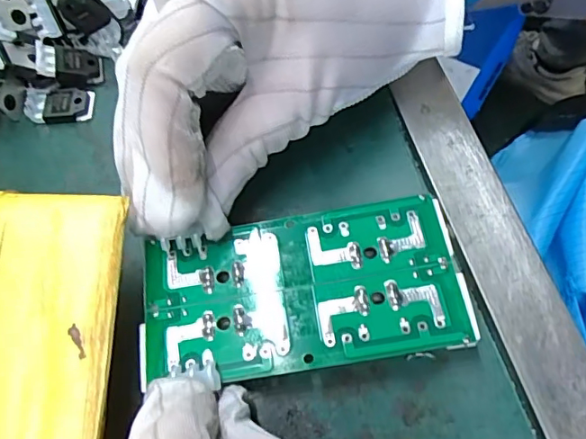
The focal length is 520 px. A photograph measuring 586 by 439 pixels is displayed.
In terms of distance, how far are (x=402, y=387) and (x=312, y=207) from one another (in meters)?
0.074

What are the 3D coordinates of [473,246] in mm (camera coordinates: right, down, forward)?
(64, 9, 185)

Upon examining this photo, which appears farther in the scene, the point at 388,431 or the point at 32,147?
the point at 32,147

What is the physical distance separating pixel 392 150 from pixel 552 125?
24.5 cm

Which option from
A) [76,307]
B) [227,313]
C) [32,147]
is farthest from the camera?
[32,147]

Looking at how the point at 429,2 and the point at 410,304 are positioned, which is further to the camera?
the point at 429,2

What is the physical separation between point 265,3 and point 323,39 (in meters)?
0.022

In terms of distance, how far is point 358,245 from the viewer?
0.178m

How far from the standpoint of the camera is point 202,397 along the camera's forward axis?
142 mm

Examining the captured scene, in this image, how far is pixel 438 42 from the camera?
0.189m

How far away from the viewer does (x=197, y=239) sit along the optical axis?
178 millimetres

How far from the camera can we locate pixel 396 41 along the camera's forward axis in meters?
0.183

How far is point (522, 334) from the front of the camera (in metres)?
0.170

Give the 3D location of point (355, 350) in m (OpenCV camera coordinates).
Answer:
(0.019, 0.041, 0.162)

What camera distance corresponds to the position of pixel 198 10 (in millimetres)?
150

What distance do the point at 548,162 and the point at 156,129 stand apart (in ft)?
0.989

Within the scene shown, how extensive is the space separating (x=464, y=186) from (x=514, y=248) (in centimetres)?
2.9

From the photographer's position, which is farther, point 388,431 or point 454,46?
point 454,46

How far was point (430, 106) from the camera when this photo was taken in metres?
0.213

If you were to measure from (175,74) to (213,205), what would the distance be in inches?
1.82

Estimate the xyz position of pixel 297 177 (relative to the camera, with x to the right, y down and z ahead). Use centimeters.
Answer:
(0.2, -1.7, 20.6)

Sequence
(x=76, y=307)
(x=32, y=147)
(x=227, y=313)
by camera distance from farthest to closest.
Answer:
1. (x=32, y=147)
2. (x=227, y=313)
3. (x=76, y=307)

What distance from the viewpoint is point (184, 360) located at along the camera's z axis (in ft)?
0.540
